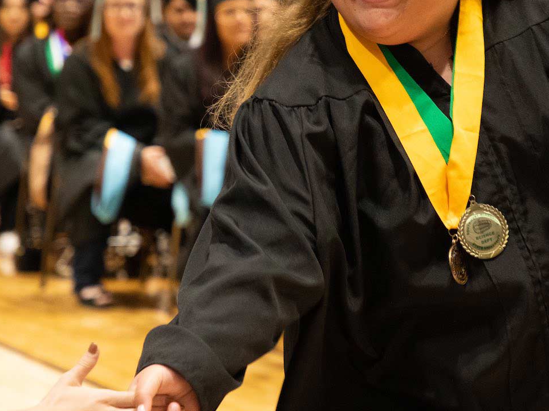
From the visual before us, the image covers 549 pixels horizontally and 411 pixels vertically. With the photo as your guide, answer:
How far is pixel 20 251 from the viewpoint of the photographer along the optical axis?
9.44m

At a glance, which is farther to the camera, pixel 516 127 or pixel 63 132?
pixel 63 132

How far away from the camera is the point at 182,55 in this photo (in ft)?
26.7

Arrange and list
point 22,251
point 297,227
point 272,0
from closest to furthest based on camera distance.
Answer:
point 297,227, point 272,0, point 22,251

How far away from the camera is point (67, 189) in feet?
27.1

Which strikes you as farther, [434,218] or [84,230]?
[84,230]

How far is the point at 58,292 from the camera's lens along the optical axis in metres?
8.73

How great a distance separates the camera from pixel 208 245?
226cm

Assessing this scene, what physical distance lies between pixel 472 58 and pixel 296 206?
44 centimetres

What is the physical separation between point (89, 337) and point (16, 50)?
263 cm

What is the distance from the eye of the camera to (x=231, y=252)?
222 centimetres

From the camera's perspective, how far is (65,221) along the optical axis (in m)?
8.28

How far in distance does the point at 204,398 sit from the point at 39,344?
5.28 m

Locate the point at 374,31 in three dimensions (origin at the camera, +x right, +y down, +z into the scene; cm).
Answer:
(17, -31, 244)

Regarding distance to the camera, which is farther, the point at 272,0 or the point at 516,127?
the point at 272,0

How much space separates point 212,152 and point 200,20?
5.90 feet

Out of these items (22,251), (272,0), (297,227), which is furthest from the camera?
(22,251)

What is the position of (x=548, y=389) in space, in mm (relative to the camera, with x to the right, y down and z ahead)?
(465, 313, 2359)

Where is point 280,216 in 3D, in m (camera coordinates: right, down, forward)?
(0.01, 0.02, 2.27)

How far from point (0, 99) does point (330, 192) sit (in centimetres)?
772

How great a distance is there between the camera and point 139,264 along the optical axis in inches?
357

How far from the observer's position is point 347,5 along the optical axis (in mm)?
2474

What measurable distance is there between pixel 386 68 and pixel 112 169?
5.73 m
